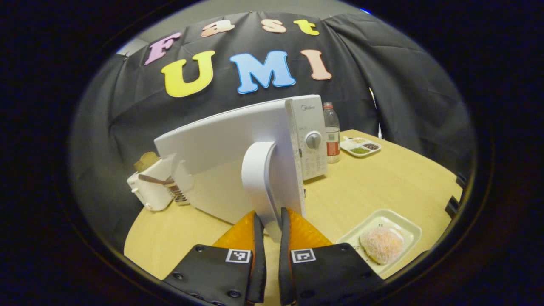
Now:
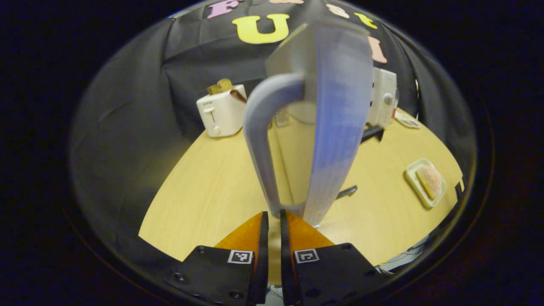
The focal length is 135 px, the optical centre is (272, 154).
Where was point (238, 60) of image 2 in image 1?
[167, 121]
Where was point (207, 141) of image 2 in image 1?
[147, 214]
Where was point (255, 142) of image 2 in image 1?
moved
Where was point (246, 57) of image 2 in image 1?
[173, 116]
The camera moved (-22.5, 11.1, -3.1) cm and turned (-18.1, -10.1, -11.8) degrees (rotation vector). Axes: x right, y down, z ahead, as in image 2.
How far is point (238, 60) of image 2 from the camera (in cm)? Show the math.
Same point in image 1: (167, 121)
Lens distortion: too large to triangulate
Estimated depth: about 58.6 cm
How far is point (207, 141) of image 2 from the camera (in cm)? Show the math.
Same point in image 1: (147, 214)
Lens distortion: too large to triangulate
Estimated depth: about 46.0 cm
